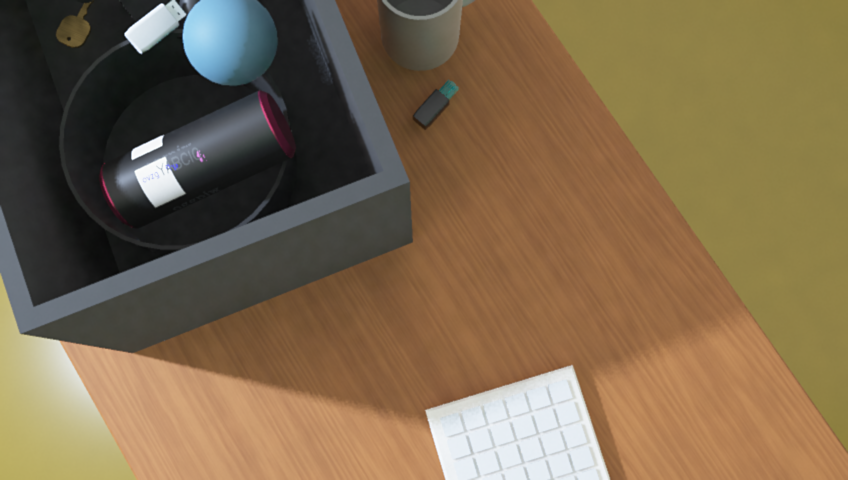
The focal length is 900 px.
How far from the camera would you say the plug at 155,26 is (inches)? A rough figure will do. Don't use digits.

twenty-six inches

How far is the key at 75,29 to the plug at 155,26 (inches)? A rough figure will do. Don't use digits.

eight inches

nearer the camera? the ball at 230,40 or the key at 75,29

the ball

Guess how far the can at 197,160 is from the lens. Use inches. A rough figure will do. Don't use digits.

twenty-five inches

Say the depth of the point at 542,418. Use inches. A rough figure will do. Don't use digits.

twenty-nine inches

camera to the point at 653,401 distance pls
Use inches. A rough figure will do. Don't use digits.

thirty inches

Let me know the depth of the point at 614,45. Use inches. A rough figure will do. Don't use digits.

sixty-six inches

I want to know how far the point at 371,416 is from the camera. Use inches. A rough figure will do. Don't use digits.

thirty inches

